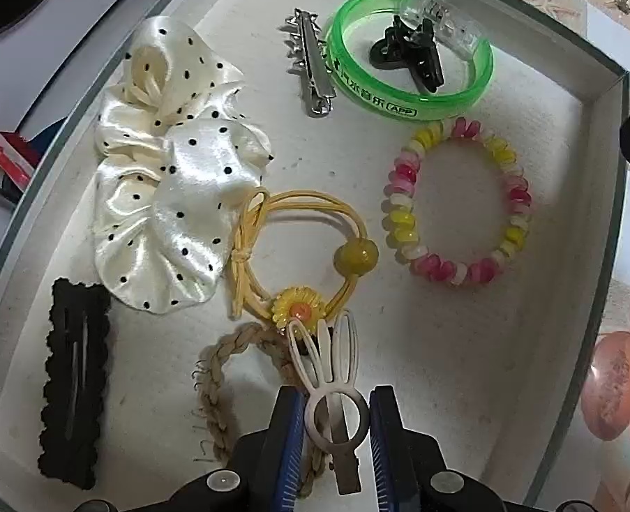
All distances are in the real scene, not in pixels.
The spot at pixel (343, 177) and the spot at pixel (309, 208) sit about 2cm from each other.
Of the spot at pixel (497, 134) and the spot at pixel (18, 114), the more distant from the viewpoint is the spot at pixel (18, 114).
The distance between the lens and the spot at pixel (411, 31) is 17cm.
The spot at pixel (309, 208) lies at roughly 16cm from the camera.
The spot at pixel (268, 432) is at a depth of 10cm.
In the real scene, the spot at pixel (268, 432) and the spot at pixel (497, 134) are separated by 16cm, point to point.
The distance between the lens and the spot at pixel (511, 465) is 14cm.
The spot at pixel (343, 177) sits 17cm from the camera.
